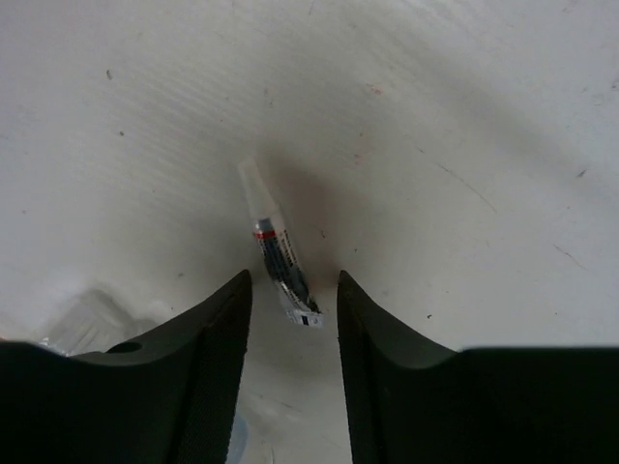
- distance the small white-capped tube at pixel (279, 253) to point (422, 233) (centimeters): 5.3
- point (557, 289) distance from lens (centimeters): 15.0
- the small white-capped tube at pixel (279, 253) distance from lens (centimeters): 13.5
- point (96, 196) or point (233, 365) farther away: point (96, 196)
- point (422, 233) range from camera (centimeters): 13.9
